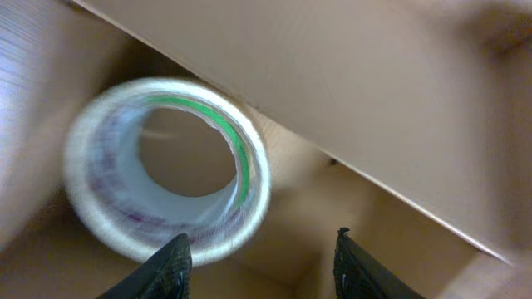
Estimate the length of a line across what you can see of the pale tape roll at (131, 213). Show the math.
Physical span ≈ 10.0 cm
Edges: (65, 164), (269, 177)
Span in the image = √((269 - 65)² + (177 - 164)²) = 204 px
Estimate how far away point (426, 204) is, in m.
0.094
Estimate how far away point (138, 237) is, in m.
0.147
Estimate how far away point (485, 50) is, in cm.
16.3
